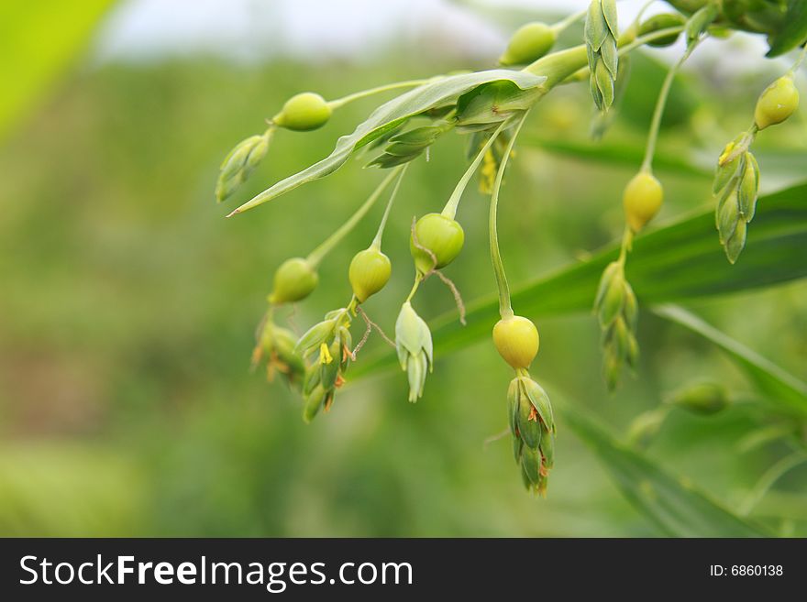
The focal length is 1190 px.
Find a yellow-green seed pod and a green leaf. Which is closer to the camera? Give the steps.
Yellow-green seed pod: pixel (642, 200), depth ≈ 21.0 cm
Green leaf: pixel (392, 121), depth ≈ 17.8 cm
Compare the depths: 17.8 < 21.0
Answer: green leaf
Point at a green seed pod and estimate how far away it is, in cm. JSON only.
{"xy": [414, 348], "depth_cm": 18.0}
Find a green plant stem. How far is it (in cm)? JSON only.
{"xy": [495, 234], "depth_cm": 17.4}
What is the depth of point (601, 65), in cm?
18.0
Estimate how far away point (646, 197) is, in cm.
21.0
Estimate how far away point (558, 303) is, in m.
0.265
